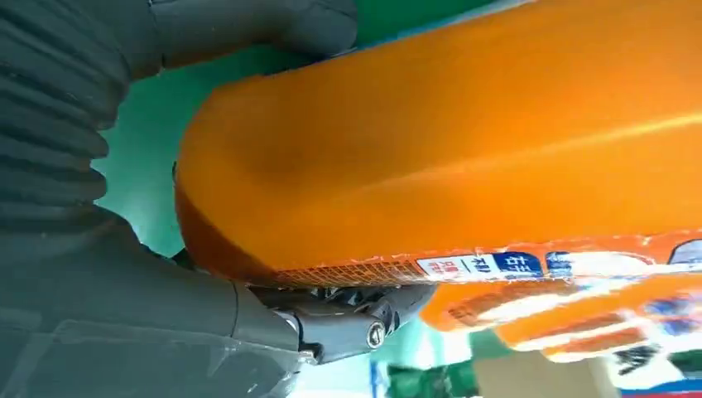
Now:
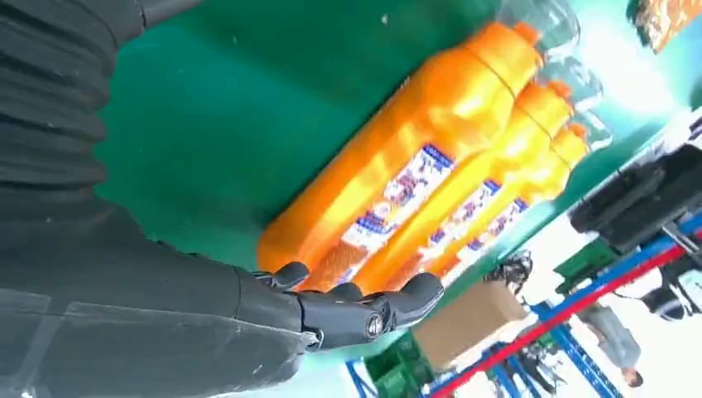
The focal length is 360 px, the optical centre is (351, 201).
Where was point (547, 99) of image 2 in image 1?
out of view
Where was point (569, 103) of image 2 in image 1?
out of view
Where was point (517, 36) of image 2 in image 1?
out of view
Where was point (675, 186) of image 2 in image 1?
out of view
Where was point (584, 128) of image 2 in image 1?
out of view
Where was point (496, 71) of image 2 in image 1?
out of view
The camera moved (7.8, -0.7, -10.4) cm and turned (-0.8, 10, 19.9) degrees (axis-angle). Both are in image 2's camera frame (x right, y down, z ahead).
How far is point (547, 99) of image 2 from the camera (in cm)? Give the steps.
Same point in image 1: out of view, so can't triangulate
Estimated depth ≈ 30.2 cm
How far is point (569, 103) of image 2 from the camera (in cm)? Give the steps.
Same point in image 1: out of view, so can't triangulate
Estimated depth ≈ 30.6 cm
